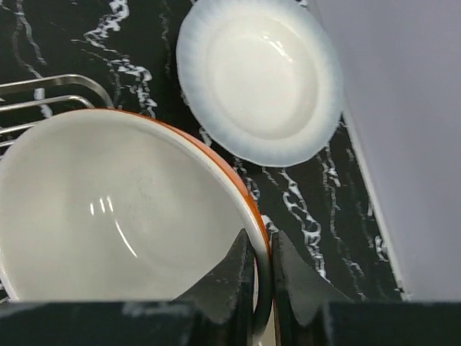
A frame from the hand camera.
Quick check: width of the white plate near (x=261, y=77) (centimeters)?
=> I'd estimate 20.8 centimeters.
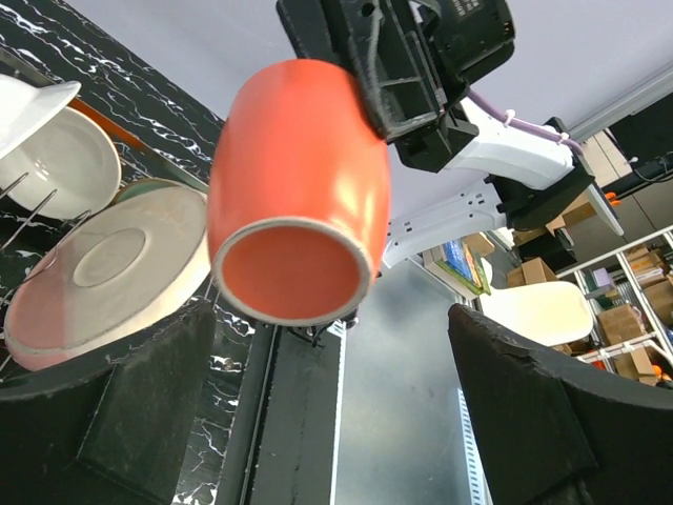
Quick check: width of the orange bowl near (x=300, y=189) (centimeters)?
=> I'd estimate 6.9 centimeters.
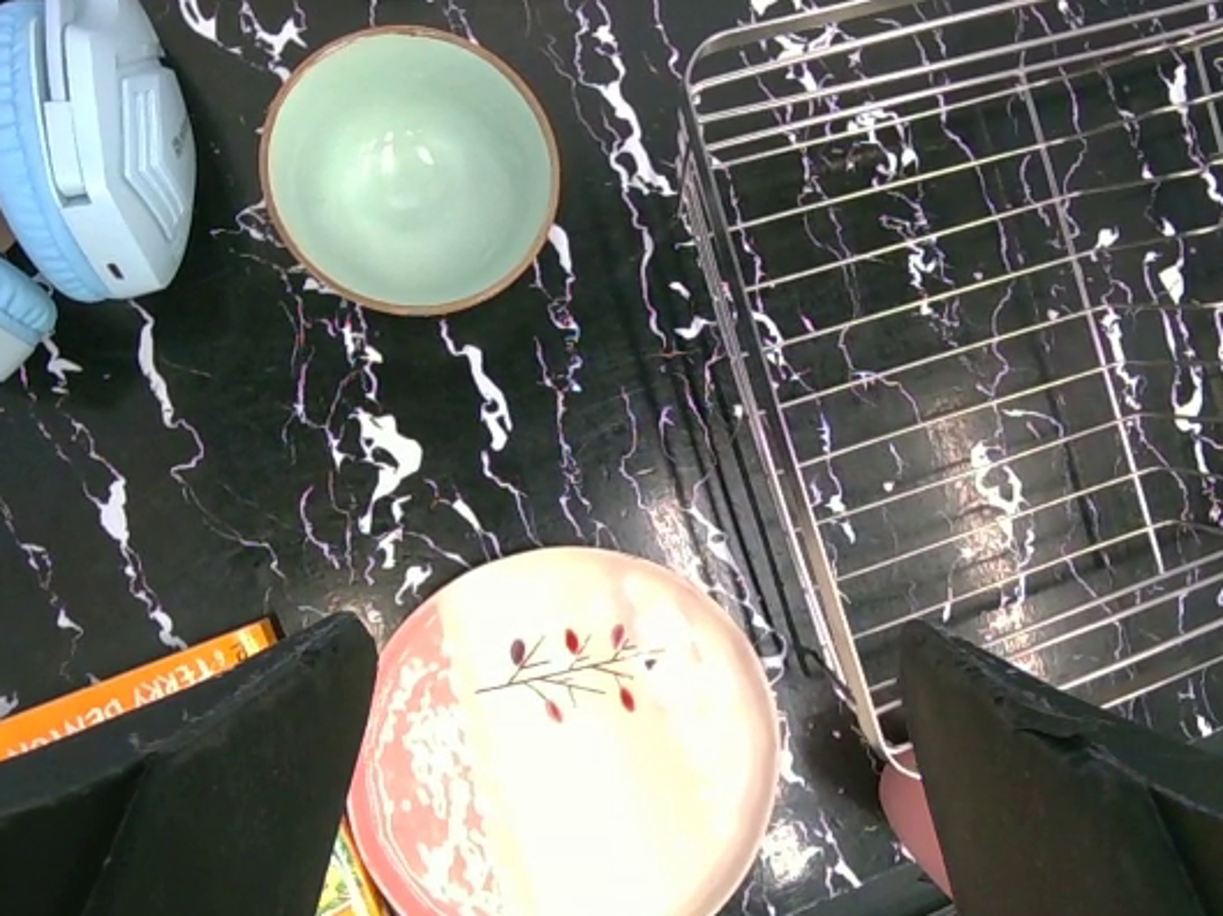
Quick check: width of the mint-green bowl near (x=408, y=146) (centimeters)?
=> I'd estimate 11.9 centimeters.
